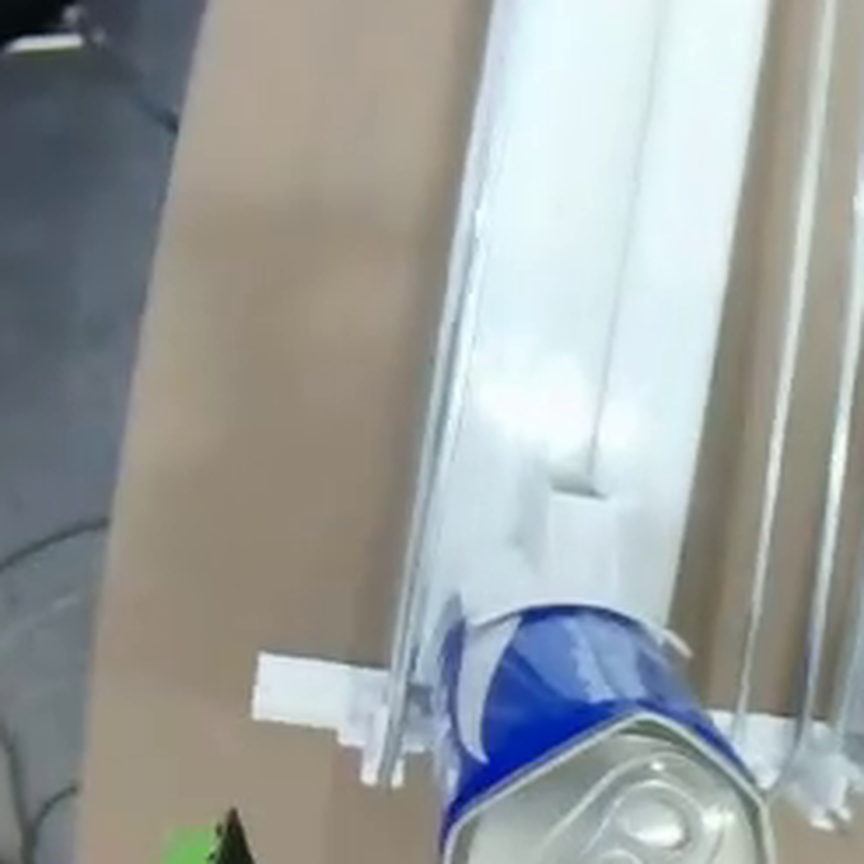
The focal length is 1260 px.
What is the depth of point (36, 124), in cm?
117.2
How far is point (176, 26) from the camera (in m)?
1.185
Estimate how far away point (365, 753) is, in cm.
32.0
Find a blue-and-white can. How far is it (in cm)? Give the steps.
Pixel: (603, 844)
Opposite edges: (444, 819), (765, 808)
Size in pixels = √((765 − 444)² + (819 − 808)²) = 321 px
Real size ≈ 4.8 cm
Depth = focal length × real size ÷ size in pixels = 1260 × 4.8 ÷ 321 = 18.8 cm
